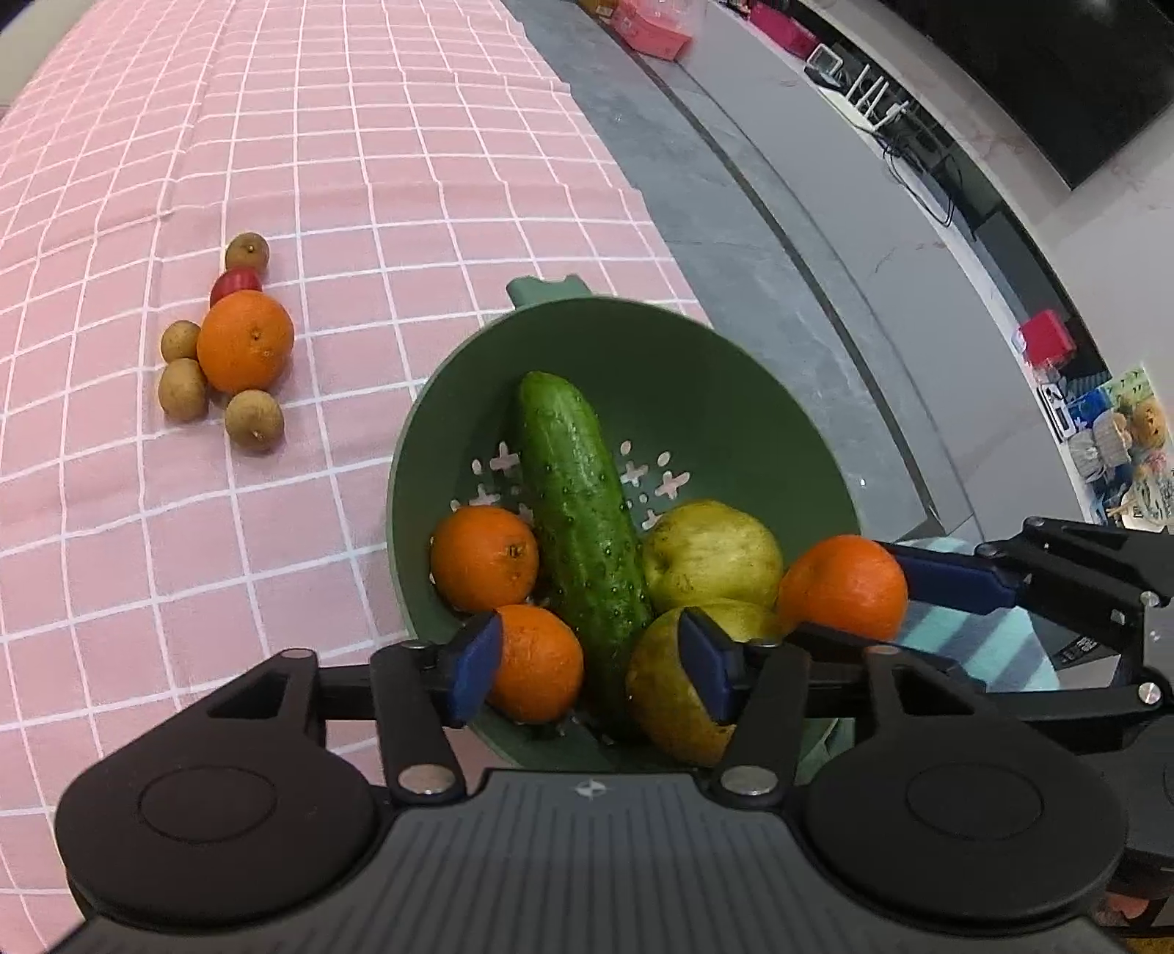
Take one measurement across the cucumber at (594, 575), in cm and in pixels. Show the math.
Actual size ≈ 15.2 cm
Opposite edges: (552, 375), (630, 739)
Apparent size = √((630 − 552)² + (739 − 375)²) = 372 px
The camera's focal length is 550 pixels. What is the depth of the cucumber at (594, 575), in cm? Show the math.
Depth = focal length × actual size ÷ apparent size = 550 × 15.2 ÷ 372 = 22.5 cm
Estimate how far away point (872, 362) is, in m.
1.168
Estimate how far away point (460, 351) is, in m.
0.178
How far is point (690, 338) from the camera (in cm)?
23.8
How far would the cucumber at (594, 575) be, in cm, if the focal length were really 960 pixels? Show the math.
Depth = focal length × actual size ÷ apparent size = 960 × 15.2 ÷ 372 = 39.2 cm
